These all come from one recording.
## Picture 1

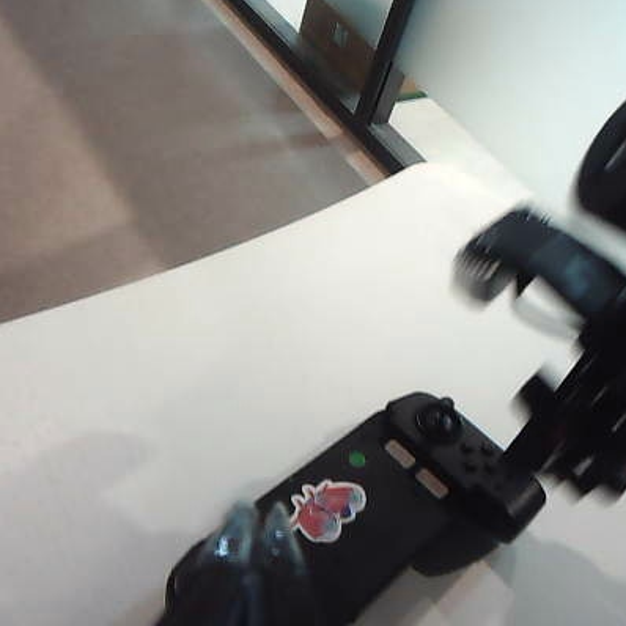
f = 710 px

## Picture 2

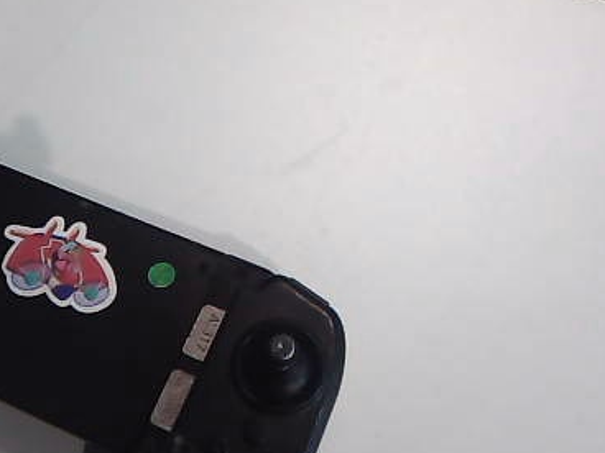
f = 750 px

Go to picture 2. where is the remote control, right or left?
left
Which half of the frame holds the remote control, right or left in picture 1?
right
